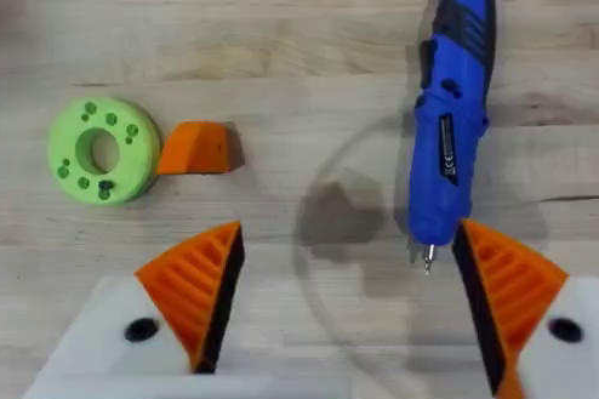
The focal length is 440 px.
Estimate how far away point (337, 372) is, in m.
0.38
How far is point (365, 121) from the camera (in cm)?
36.2
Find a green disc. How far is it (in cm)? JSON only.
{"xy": [92, 115], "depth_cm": 35.7}
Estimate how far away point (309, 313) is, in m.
0.38
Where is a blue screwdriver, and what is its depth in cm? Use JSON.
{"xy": [460, 47], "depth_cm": 31.6}
